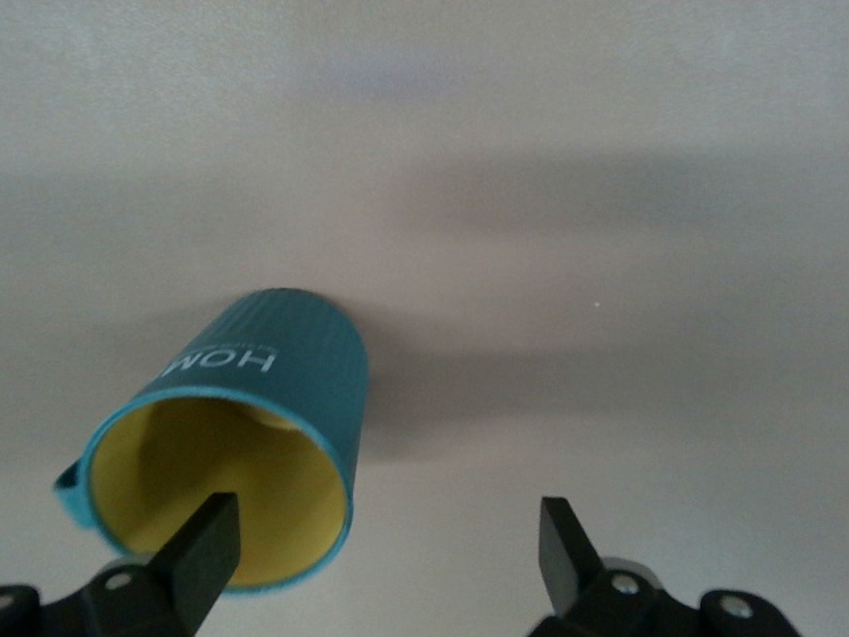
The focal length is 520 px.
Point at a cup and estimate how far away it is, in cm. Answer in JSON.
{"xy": [187, 443], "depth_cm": 21.2}
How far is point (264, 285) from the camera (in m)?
0.23
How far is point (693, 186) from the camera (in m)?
0.22
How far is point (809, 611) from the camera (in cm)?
31.9
